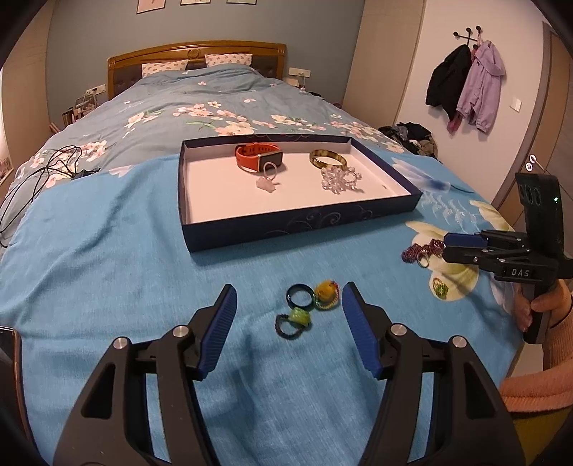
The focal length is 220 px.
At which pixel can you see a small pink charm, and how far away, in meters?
(267, 181), 0.266 meters

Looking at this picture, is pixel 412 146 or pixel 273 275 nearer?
pixel 273 275

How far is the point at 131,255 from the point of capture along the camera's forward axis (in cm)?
16.1

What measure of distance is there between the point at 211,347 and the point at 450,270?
261 millimetres

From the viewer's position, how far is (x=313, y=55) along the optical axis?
185.6 cm

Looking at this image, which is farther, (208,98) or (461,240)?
(208,98)

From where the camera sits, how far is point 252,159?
0.272 m

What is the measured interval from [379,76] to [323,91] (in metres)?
0.729

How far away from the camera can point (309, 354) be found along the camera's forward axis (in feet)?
0.434

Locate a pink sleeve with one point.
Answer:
(537, 385)

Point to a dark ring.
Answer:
[300,296]

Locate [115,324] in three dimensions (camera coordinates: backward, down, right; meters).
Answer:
(-0.114, 0.069, -0.128)

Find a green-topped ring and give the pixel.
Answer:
[292,323]

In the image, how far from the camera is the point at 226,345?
0.417 feet

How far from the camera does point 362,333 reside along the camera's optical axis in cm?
8.2

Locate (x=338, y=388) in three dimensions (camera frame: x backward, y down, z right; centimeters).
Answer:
(-11.6, 10.3, 3.2)

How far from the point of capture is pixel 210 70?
1414 mm

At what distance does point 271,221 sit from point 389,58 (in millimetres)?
2397

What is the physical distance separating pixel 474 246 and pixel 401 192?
15.3 centimetres

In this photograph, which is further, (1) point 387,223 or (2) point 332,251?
(1) point 387,223

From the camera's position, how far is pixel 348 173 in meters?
0.328

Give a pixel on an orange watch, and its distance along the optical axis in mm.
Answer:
(258, 158), 270 mm

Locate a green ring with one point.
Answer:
(439, 287)
